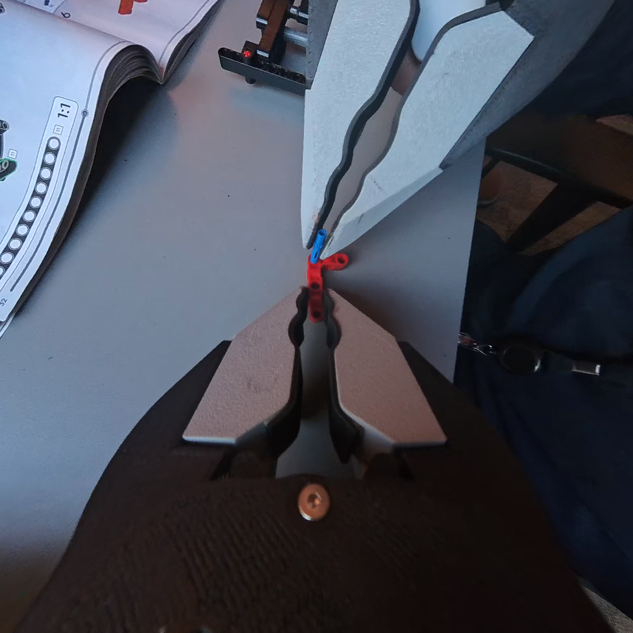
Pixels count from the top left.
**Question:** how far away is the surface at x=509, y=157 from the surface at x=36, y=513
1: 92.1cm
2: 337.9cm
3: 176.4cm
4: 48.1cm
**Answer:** 4

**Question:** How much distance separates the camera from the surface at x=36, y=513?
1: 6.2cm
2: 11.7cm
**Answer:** 2

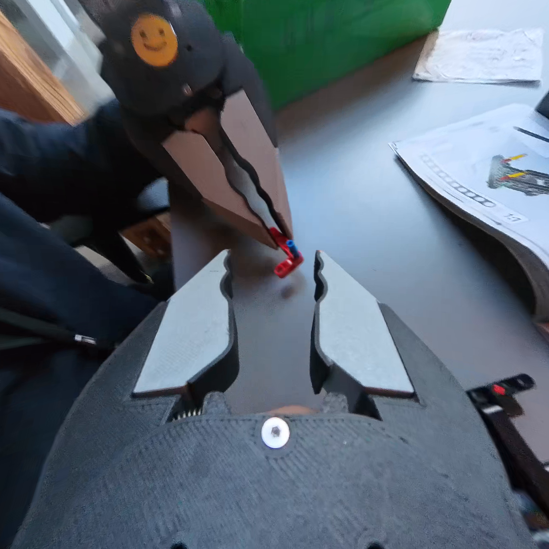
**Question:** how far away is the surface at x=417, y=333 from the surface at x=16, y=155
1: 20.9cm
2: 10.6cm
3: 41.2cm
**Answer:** 3

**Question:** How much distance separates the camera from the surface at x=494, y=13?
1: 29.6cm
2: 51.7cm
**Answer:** 1

